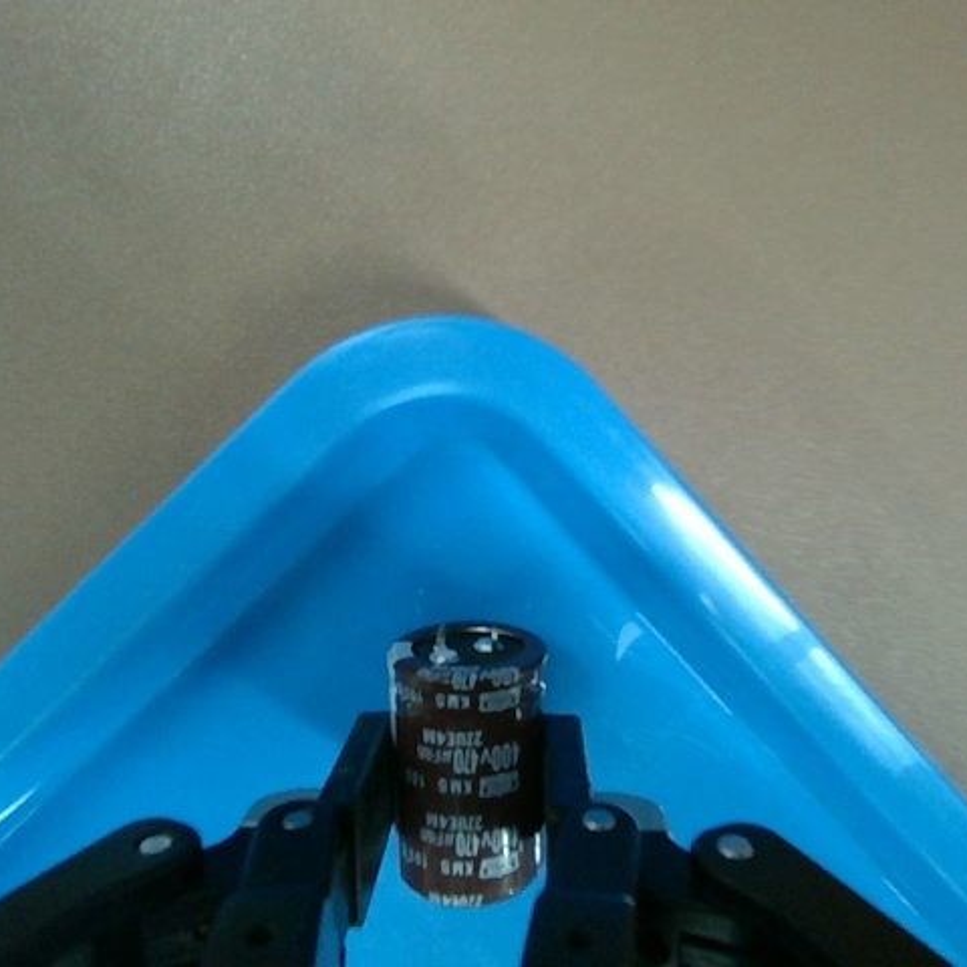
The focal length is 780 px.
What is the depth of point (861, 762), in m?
0.145
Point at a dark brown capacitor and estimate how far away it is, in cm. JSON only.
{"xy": [466, 756], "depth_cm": 14.0}
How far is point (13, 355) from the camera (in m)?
0.160
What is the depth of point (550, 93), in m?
0.154
